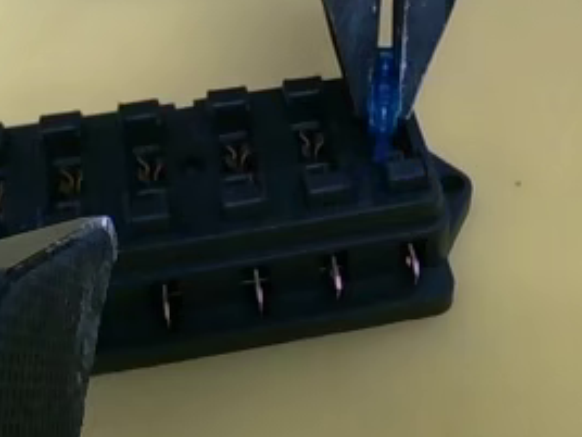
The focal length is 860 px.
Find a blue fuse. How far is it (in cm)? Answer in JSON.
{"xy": [383, 98], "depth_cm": 15.3}
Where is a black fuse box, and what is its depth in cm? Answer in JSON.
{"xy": [263, 229], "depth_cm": 14.9}
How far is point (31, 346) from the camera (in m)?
0.077
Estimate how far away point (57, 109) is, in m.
0.207
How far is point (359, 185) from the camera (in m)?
0.152
